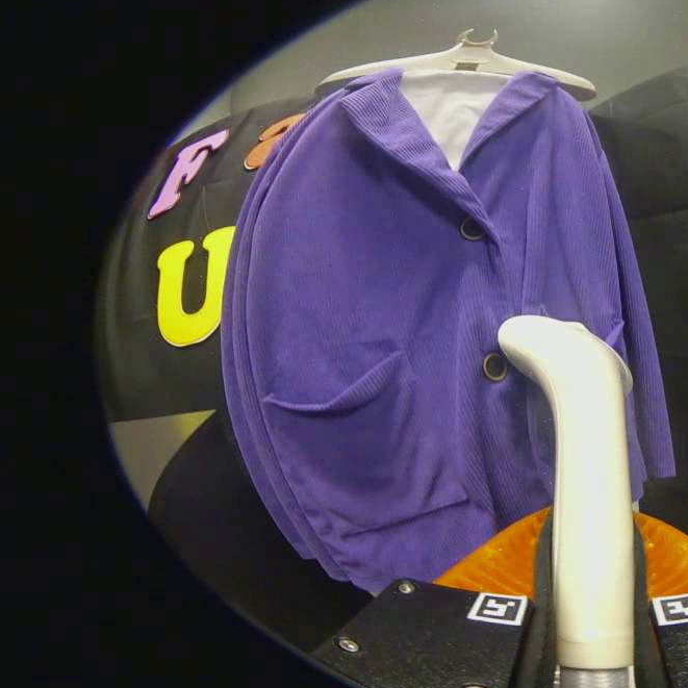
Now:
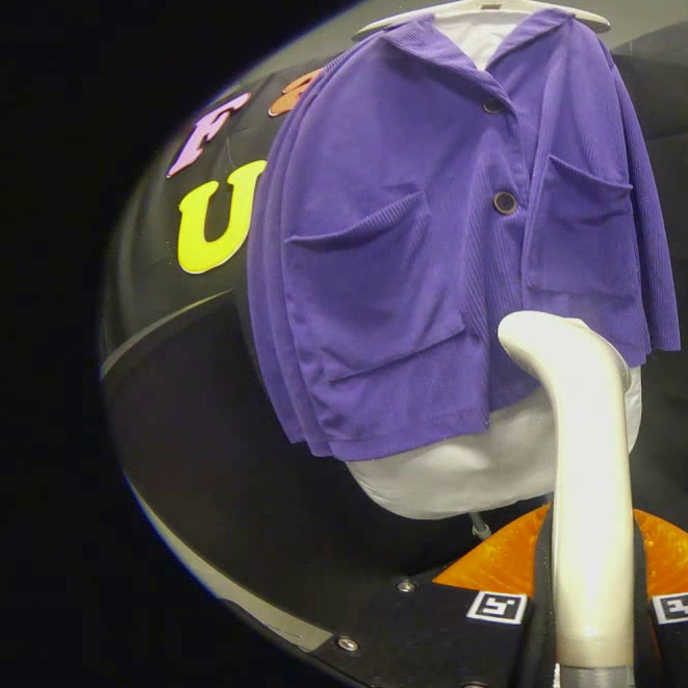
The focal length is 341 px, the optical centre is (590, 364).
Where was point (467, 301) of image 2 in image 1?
[467, 475]
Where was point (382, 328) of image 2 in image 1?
[383, 492]
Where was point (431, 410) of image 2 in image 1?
[444, 567]
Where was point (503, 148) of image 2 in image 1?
[487, 293]
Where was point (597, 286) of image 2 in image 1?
hidden
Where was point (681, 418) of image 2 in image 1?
[674, 504]
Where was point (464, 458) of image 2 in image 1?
hidden
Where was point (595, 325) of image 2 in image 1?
hidden
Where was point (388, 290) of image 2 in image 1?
[383, 456]
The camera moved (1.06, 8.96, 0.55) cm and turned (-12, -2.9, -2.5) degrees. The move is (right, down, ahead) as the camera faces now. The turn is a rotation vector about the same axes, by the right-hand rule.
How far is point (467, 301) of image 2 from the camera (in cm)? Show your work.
Match in image 1: (467, 475)
Lens distortion: too large to triangulate
Estimated depth ≈ 24.1 cm
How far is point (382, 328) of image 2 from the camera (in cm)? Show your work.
Match in image 1: (383, 492)
Lens distortion: too large to triangulate
Estimated depth ≈ 22.2 cm
